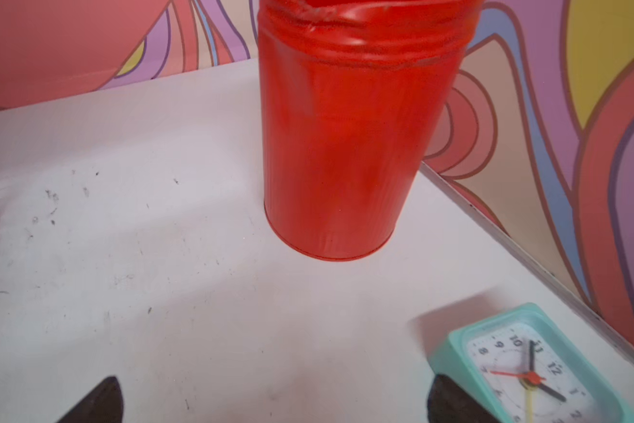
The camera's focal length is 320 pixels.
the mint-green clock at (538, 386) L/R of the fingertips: Right.
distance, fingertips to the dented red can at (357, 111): 4.6 in.
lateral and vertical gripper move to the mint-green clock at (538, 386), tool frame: Right 4.9 in, then down 2.0 in.
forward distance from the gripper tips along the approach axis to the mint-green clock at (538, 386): 1.6 in.
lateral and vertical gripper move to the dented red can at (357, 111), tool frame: Right 1.5 in, then up 2.3 in.
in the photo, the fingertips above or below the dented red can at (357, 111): Below.
